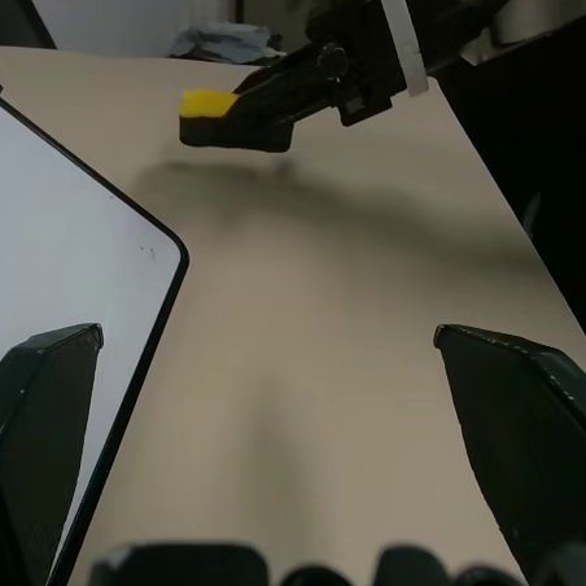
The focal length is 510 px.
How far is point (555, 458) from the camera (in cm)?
6.7
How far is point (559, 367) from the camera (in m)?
0.07
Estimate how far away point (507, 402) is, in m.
0.08
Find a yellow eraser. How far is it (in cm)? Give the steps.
Position in the image: (206, 105)
Endpoints: (180, 103), (232, 103)
Apparent size = 232 - 180 = 52 px
Physical size ≈ 3.2 cm
Depth = focal length × physical size / apparent size = 510 × 3.2 / 52 = 31.4 cm
